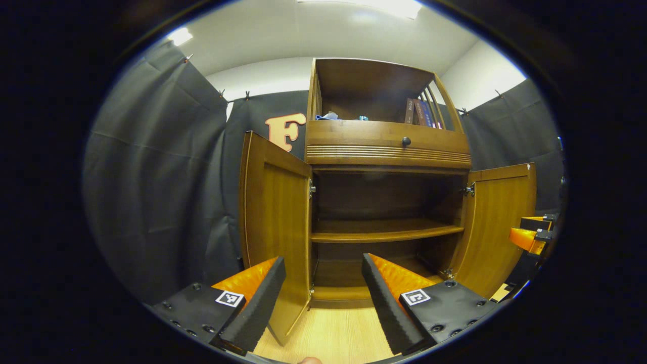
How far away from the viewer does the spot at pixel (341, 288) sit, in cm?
51.8 cm
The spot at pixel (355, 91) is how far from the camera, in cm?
74.0 cm
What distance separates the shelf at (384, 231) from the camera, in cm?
49.2 cm
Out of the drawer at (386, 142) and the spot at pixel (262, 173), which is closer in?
The spot at pixel (262, 173)
